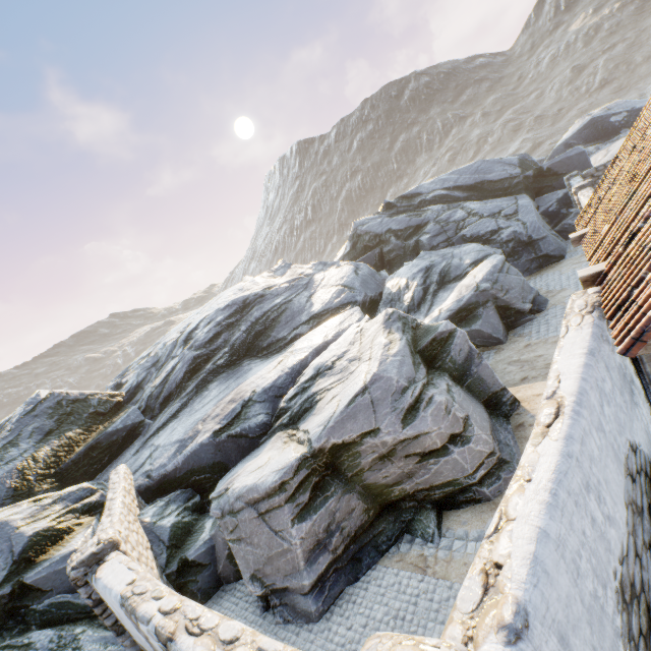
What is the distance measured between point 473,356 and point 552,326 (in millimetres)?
4699

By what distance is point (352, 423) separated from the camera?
636 centimetres

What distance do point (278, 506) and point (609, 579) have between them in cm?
495

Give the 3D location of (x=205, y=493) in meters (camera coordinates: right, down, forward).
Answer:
(-3.57, 5.03, 9.73)

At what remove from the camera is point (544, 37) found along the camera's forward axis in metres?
77.3

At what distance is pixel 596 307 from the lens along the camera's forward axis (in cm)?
458

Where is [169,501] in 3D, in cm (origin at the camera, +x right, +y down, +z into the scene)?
(-439, 496, 916)

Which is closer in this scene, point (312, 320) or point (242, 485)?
point (242, 485)

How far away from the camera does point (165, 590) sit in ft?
12.9

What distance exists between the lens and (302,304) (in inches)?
644

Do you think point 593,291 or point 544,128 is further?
point 544,128

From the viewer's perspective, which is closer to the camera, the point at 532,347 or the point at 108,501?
the point at 108,501

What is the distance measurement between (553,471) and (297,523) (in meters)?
4.84

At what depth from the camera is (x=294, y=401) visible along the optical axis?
30.1 feet

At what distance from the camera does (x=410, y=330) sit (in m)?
8.75

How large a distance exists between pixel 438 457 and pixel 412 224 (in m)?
17.5

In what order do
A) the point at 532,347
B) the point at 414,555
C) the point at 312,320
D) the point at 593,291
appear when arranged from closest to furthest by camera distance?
the point at 593,291 → the point at 414,555 → the point at 532,347 → the point at 312,320

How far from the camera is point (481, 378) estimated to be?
8.09 m

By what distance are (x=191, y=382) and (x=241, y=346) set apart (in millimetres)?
2674

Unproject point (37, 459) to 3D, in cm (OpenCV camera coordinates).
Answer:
(-1024, 475, 1156)

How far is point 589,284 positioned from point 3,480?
16491mm

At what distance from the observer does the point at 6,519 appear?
299 inches

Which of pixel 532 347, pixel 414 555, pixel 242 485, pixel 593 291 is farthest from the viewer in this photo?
pixel 532 347
